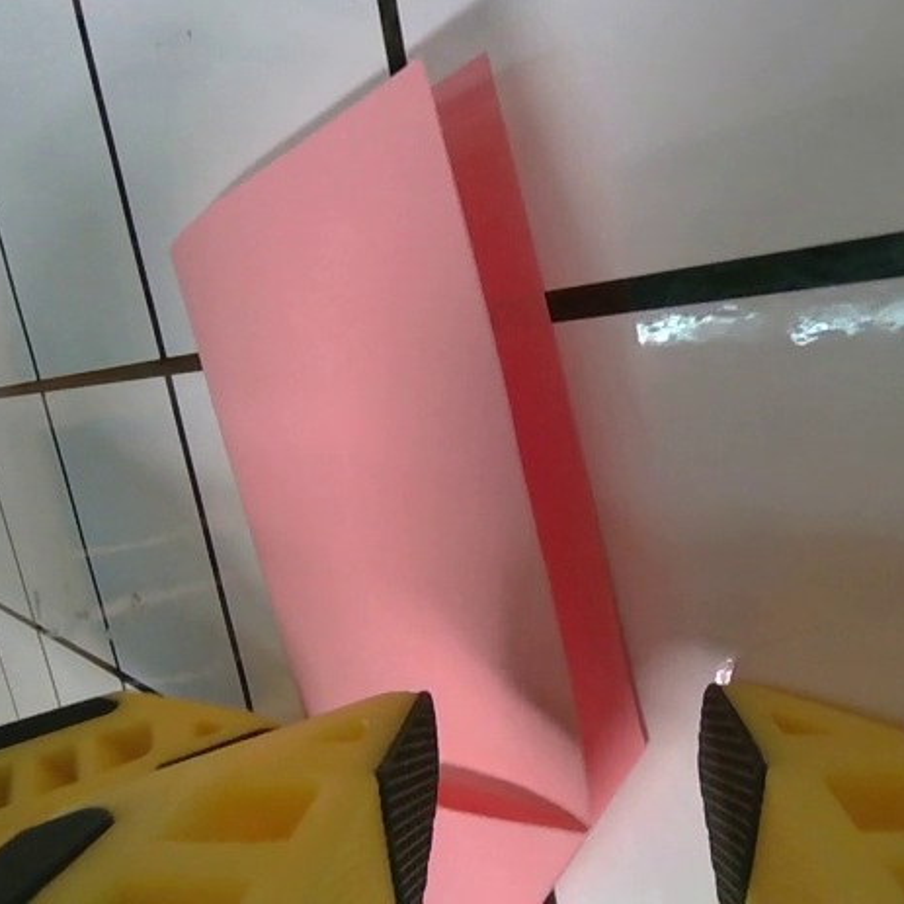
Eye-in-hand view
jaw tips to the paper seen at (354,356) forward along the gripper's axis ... 0.05 m.
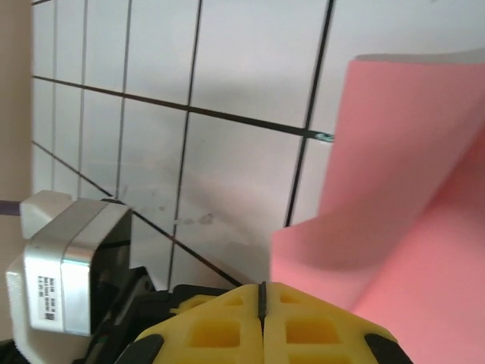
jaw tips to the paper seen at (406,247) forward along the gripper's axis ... 0.04 m.
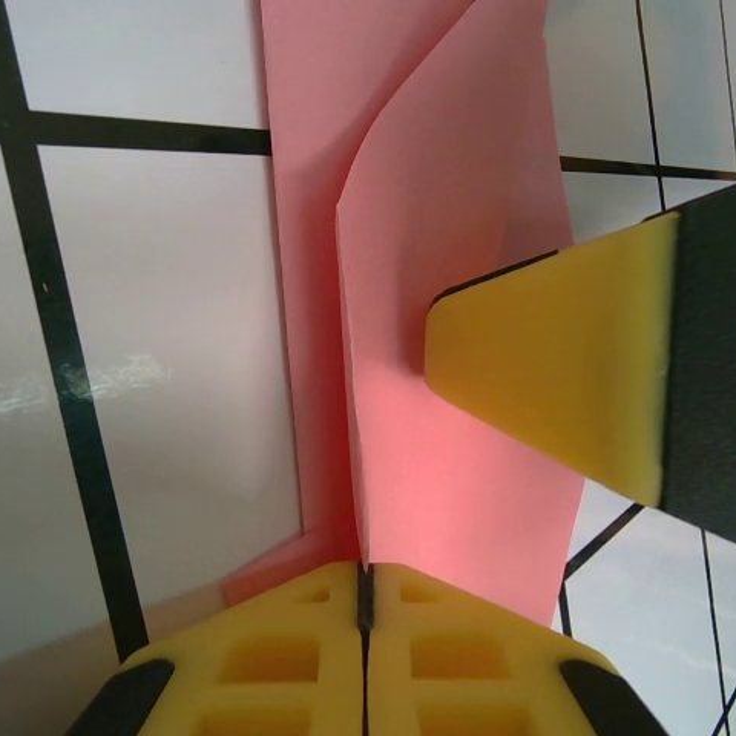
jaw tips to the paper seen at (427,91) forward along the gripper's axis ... 0.05 m.
